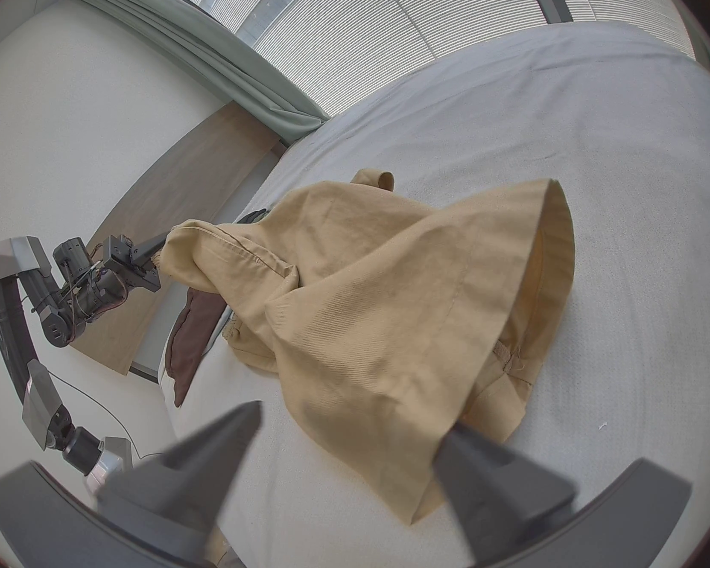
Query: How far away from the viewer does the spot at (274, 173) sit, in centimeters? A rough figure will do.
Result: approx. 97 centimeters
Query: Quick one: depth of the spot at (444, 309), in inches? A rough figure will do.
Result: approx. 3 inches
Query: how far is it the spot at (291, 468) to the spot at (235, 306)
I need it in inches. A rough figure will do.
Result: approx. 7 inches
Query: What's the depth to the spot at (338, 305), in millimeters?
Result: approx. 100 millimeters
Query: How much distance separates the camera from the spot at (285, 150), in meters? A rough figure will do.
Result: approx. 1.25 meters
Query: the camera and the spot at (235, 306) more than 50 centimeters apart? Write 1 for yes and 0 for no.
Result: 0
